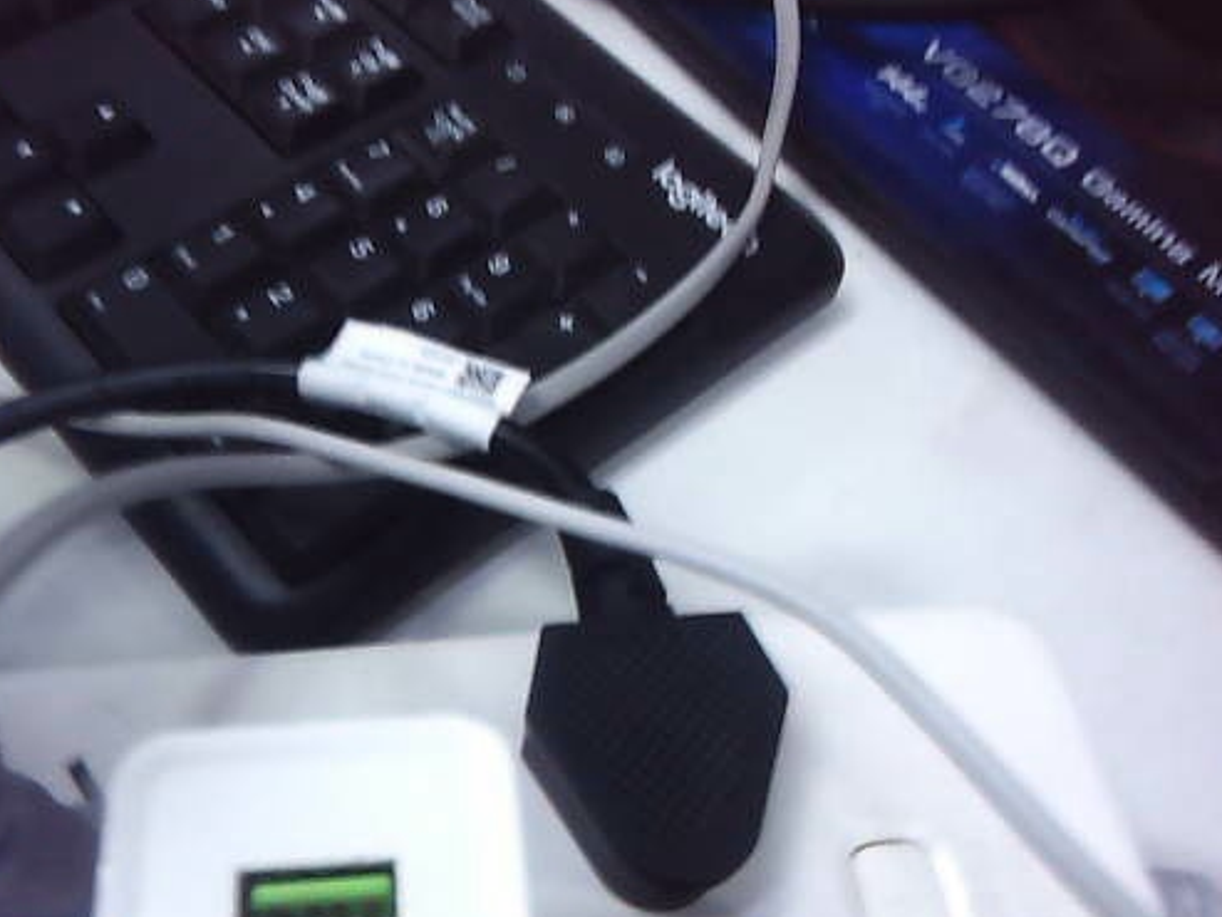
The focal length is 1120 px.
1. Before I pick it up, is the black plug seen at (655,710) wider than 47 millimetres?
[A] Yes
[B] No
[B] No
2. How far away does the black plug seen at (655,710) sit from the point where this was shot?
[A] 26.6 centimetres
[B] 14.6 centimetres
[B] 14.6 centimetres
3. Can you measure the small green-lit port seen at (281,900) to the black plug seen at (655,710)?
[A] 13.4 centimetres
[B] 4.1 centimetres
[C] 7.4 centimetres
[C] 7.4 centimetres
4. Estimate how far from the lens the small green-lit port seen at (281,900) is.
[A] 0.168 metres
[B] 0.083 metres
[B] 0.083 metres
